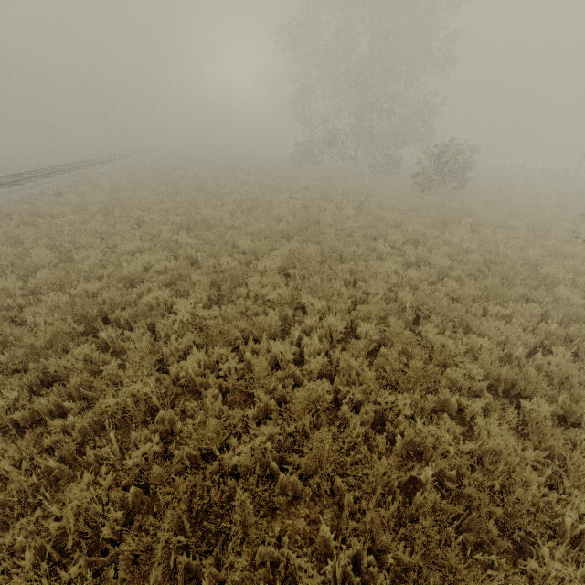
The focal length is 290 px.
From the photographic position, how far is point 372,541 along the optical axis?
2.76 metres

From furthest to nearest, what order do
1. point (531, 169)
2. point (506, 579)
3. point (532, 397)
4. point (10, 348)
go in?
point (531, 169) > point (10, 348) > point (532, 397) > point (506, 579)

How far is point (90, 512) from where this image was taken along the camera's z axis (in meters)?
2.75

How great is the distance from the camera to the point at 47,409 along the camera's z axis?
393 centimetres

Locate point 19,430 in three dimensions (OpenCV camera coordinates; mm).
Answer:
(-3620, 1825, 3881)

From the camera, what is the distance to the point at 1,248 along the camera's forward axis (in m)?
8.19

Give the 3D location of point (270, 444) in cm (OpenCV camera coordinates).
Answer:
(-24, 166, 318)

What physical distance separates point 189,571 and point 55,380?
367cm

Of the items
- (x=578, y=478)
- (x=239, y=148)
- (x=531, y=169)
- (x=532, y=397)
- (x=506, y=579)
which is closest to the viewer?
(x=506, y=579)

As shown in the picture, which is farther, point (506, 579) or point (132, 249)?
point (132, 249)

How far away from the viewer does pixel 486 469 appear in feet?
10.8

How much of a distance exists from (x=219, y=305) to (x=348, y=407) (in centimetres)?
364

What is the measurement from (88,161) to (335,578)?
112 feet

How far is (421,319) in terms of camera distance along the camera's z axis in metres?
5.83

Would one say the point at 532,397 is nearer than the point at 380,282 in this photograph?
Yes

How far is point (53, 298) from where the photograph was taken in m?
5.72

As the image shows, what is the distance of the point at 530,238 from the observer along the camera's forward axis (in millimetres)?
10336

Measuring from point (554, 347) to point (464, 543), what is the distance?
4.05 meters

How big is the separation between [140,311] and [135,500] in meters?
3.35

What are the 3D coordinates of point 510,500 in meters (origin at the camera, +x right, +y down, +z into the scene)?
(2.16, 2.06, 2.90)

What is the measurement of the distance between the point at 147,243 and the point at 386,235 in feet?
26.4

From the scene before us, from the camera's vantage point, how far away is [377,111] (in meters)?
23.5

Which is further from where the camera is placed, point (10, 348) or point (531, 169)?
point (531, 169)
